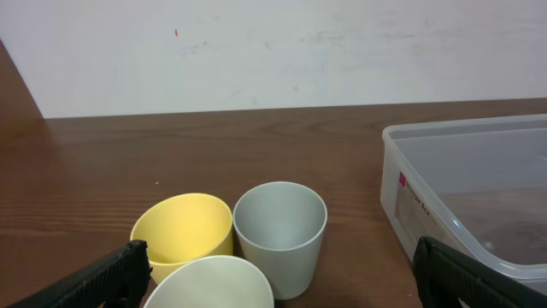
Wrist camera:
Would shifting the yellow cup at (183, 227) a little to the right in the picture bring it closer to the grey cup at (279, 210) there? Yes
If the robot grabbed at the view's centre and missed the yellow cup at (183, 227), which way should the next attempt move, left or right? Left
If the screen darkens row by row starting at the bottom, which of the yellow cup at (183, 227) or the white cup at (219, 281) goes dark first? The white cup
